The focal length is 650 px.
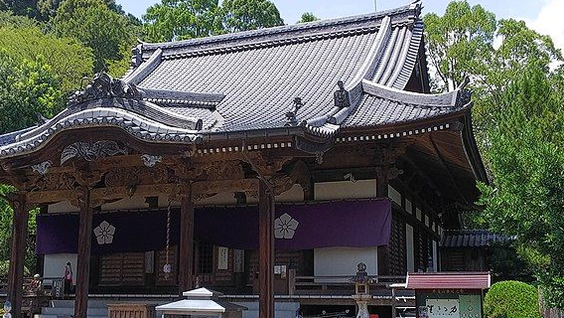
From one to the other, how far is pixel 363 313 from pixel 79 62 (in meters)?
36.6

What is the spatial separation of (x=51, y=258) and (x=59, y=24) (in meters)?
42.6

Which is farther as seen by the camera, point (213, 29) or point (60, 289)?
point (213, 29)

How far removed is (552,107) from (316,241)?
10407 millimetres

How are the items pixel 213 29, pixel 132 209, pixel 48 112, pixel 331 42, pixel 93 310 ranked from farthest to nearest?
pixel 213 29
pixel 48 112
pixel 331 42
pixel 132 209
pixel 93 310

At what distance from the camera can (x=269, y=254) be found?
13.4 m

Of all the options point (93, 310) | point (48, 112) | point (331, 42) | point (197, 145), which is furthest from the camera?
point (48, 112)

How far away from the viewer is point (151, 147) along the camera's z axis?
13685mm

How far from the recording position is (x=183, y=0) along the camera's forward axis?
52.0 m

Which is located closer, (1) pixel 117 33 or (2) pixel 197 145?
(2) pixel 197 145

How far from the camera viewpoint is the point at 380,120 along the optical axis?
14.5m

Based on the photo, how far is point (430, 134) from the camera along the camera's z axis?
14.8 meters

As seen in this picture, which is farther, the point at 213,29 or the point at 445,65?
the point at 213,29

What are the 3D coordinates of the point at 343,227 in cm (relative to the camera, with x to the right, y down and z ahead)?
(151, 169, 1599)

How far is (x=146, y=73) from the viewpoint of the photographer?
23.1 m

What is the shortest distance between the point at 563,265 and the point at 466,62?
2665 cm

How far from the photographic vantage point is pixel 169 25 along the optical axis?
4844 centimetres

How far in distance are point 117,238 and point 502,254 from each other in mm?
15019

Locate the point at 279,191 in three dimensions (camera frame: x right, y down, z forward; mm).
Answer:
(-56, 698, 13931)

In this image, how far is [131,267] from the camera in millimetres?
18902

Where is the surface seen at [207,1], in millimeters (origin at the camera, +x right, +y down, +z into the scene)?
(-5961, -12483, 51626)

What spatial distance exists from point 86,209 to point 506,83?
24.1 m

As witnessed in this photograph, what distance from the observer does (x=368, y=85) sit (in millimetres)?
17108
